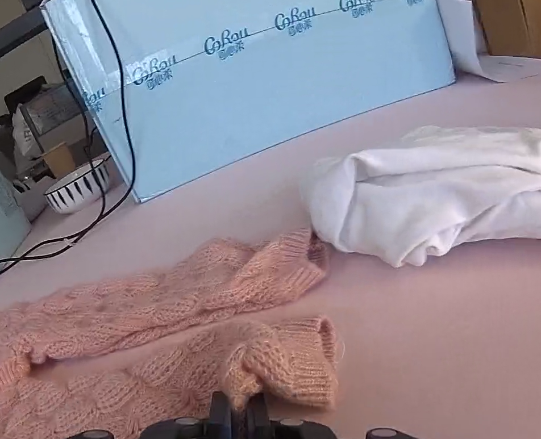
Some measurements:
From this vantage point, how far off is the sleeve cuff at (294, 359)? 5.5 inches
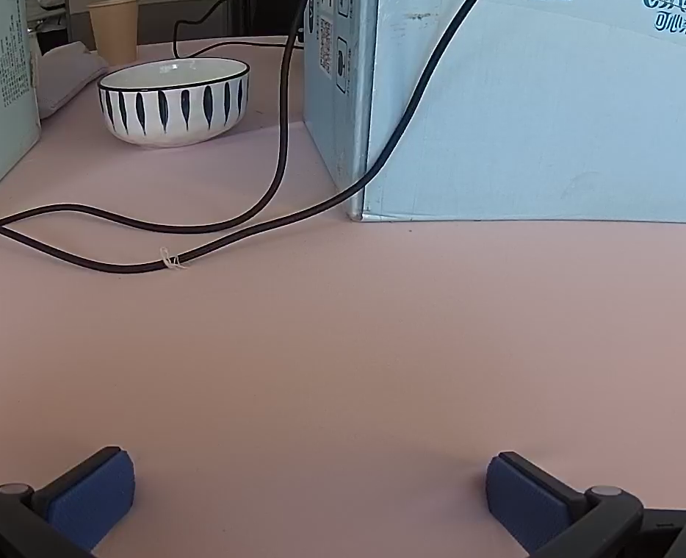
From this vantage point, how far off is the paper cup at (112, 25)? 25.0 inches
